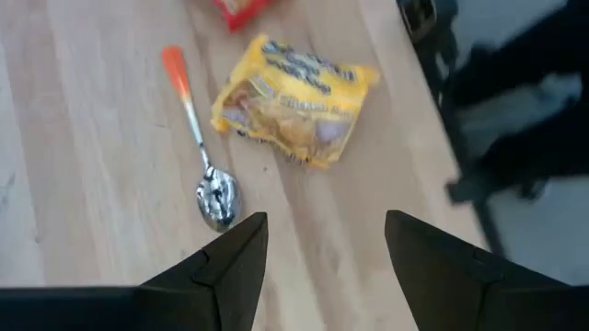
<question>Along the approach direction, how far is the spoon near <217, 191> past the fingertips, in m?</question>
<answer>0.153 m</answer>
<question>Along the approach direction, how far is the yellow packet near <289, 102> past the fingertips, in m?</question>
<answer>0.175 m</answer>
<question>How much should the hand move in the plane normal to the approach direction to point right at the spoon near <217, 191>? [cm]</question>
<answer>8.4 cm to the left, then 5.8 cm down</answer>
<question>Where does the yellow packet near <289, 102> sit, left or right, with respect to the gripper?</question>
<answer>left</answer>
